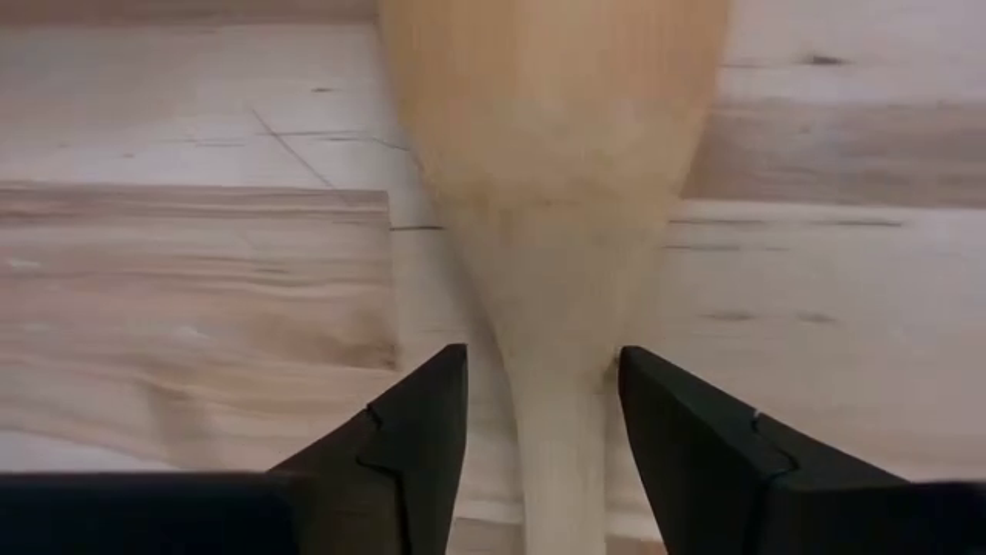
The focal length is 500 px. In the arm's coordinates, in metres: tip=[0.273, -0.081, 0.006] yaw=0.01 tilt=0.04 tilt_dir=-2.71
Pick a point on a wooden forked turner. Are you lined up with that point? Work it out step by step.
Wooden forked turner: pixel (556, 87)
Spot straight below the gripper: (542, 368)
Error right in the picture: about 0.002 m
Error up in the picture: about 0.058 m
Picture right, in the arm's axes = (cos(yaw), sin(yaw)) = (cos(0.01), sin(0.01)) = (1.000, 0.010)
Picture up, in the arm's axes = (-sin(yaw), cos(yaw)) = (-0.010, 1.000)
Move = error right * picture right + error up * picture up = 0.002 * (1.000, 0.010) + 0.058 * (-0.010, 1.000) = (0.001, 0.058) m
Target = tip + move = (0.273, -0.081) + (0.001, 0.058) = (0.274, -0.023) m
Distance to move = sqrt(0.001^2 + 0.058^2) = 0.058 m
Lined up (within 0.02 m)? 0.058 >= 0.02, so no
